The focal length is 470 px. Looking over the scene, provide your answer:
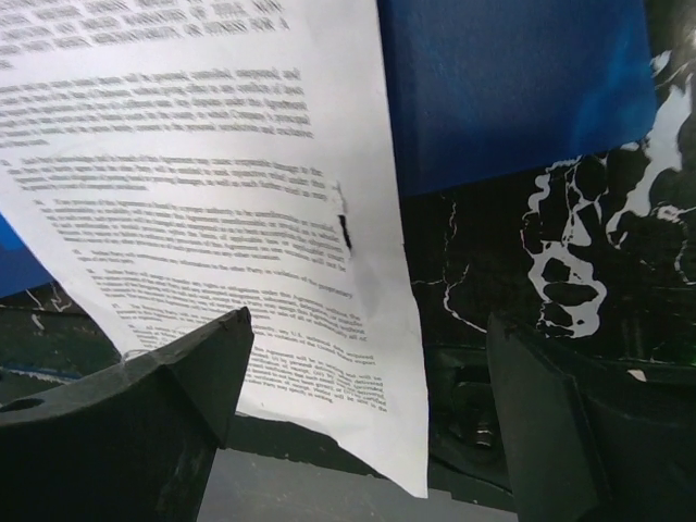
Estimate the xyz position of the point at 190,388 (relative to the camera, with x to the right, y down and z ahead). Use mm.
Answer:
(-34, 28, 105)

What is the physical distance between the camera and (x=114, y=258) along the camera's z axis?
0.803 feet

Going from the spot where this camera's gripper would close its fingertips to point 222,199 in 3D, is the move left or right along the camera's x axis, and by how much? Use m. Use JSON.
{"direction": "left", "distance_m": 0.054}

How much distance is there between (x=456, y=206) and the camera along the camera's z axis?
0.16 meters

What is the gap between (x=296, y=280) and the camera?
20.1cm

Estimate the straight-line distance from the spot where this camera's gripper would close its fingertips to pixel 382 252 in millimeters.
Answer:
31

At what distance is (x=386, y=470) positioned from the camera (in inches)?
10.14

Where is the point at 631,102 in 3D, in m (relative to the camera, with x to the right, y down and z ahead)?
(0.075, -0.042, 0.118)

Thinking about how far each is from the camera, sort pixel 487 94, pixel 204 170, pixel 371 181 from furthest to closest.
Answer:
pixel 204 170 > pixel 371 181 > pixel 487 94

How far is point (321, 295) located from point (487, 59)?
0.11m

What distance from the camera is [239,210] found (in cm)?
18.8

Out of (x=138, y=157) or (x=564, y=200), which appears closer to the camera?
(x=564, y=200)

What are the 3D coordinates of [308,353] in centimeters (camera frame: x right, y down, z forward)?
(-1.9, 4.6, 23.4)

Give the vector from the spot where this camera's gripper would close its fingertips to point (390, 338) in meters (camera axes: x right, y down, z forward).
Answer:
(0.012, 0.013, 0.044)

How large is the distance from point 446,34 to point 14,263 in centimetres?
27.0

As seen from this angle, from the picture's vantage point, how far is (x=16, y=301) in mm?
334

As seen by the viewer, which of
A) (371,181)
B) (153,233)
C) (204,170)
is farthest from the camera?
(153,233)

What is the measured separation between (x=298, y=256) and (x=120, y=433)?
117mm

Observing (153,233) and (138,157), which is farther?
(153,233)

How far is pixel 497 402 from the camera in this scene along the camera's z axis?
0.13 meters

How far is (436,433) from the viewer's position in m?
0.23

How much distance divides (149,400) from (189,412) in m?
0.02

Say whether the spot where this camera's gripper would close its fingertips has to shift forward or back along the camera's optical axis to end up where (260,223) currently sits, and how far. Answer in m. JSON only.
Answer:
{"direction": "forward", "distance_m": 0.038}

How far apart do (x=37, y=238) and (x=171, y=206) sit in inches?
4.03

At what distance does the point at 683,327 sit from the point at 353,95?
135 millimetres

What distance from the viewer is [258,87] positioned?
151 mm

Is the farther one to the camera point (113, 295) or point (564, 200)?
point (113, 295)
